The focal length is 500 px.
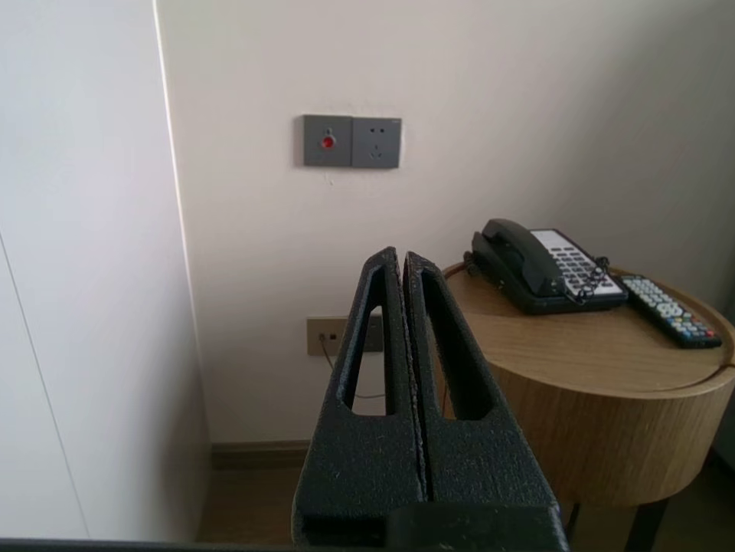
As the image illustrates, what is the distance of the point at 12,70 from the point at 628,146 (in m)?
0.939

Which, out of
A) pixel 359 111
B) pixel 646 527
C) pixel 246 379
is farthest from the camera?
pixel 246 379

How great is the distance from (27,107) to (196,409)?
0.703m

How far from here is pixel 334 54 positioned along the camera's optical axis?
83.1 centimetres

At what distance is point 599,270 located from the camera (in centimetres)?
72.1

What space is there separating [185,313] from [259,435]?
35.6cm

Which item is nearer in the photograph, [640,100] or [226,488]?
[640,100]

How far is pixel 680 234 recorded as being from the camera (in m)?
1.007

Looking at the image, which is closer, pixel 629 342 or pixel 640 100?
pixel 629 342

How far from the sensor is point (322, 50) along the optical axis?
2.711 ft

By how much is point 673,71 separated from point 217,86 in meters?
0.792

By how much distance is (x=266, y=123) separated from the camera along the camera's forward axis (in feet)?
2.837

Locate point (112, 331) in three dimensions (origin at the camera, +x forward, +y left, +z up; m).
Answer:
(0.615, 0.317, -0.070)

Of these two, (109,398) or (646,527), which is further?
(646,527)

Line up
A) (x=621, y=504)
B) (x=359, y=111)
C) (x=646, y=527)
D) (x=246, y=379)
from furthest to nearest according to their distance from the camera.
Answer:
1. (x=246, y=379)
2. (x=359, y=111)
3. (x=646, y=527)
4. (x=621, y=504)

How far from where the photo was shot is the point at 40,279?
456mm

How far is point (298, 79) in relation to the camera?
0.841m

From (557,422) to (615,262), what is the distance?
1.983 ft

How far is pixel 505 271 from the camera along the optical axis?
0.720 m

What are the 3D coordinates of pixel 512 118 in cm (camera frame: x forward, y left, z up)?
(89.3, -26.0, 27.9)

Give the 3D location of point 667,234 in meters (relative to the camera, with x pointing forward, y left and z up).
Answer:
(1.005, -0.605, 0.083)

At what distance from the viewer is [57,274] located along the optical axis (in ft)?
1.605

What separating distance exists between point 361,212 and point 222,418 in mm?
552
